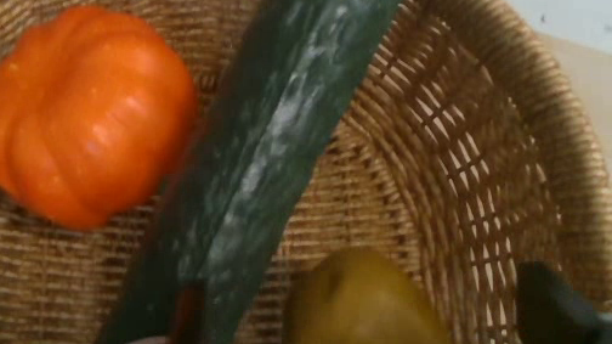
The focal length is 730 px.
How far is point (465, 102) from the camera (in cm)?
26.2
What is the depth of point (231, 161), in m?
0.208
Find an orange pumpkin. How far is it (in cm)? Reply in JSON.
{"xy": [84, 113], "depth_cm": 23.6}
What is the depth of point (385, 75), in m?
0.282
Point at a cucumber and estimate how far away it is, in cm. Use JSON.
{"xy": [284, 127], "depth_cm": 21.0}
